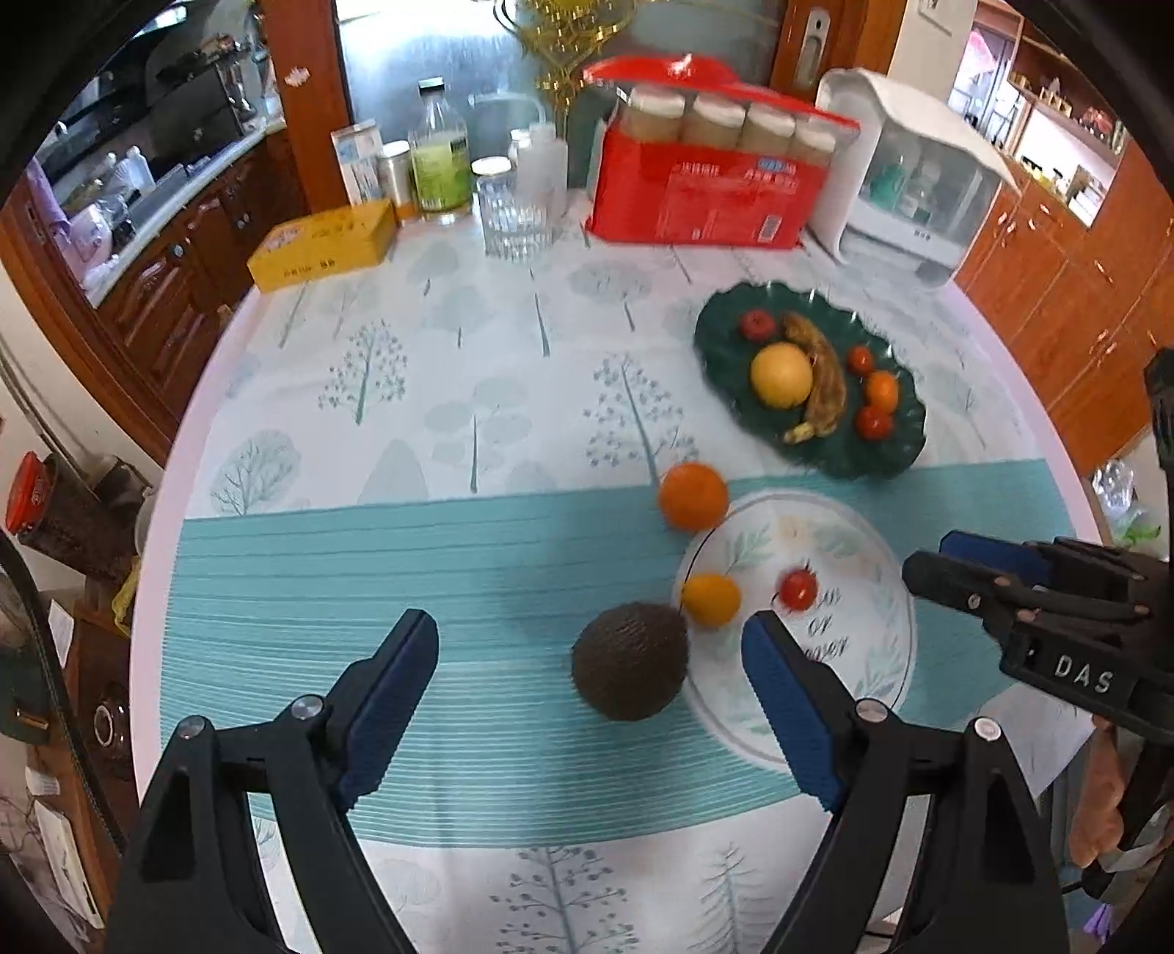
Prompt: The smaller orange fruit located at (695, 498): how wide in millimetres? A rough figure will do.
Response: 47

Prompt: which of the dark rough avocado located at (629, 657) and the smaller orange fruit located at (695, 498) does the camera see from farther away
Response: smaller orange fruit

